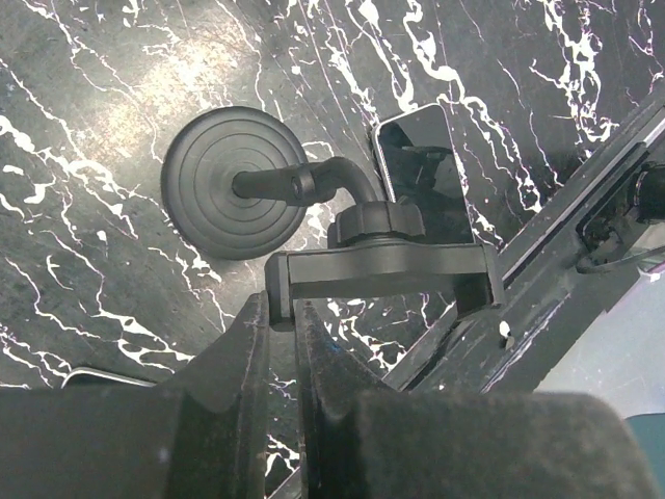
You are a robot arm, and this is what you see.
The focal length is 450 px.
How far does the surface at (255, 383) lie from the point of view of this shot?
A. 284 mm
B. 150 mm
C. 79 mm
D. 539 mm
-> C. 79 mm
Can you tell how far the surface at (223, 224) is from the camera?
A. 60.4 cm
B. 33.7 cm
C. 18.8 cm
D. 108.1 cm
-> B. 33.7 cm
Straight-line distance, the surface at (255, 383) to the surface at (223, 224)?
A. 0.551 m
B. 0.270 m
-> B. 0.270 m
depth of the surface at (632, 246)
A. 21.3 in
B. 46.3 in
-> A. 21.3 in
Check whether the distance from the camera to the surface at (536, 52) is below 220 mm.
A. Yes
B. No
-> B. No
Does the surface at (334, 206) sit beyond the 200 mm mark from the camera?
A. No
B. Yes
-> B. Yes
